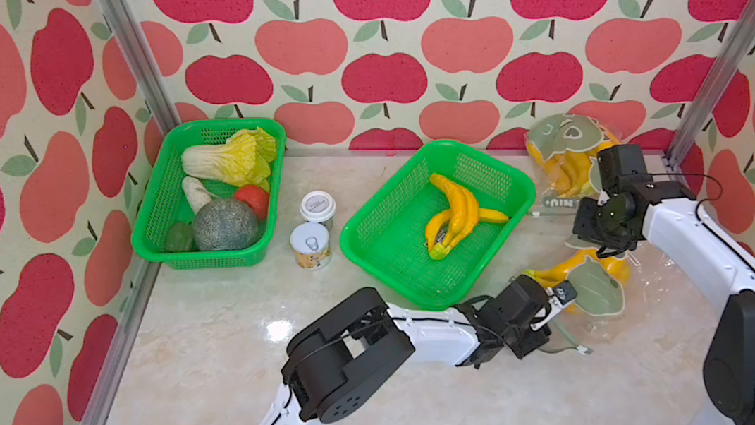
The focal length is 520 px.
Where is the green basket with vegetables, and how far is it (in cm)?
(212, 193), 110.9 cm
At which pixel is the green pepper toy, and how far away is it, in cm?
(180, 236), 101.5 cm
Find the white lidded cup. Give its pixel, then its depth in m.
(318, 207), 1.048 m
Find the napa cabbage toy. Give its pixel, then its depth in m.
(246, 158), 1.086 m
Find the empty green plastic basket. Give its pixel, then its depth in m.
(388, 234), 1.077 m
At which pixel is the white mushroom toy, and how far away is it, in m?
(196, 195), 1.100 m
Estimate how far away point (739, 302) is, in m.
0.484
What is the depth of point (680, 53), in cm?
107.2
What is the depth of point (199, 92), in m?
1.141
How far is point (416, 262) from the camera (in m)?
1.045
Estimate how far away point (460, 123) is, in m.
1.218
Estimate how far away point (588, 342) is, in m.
0.827
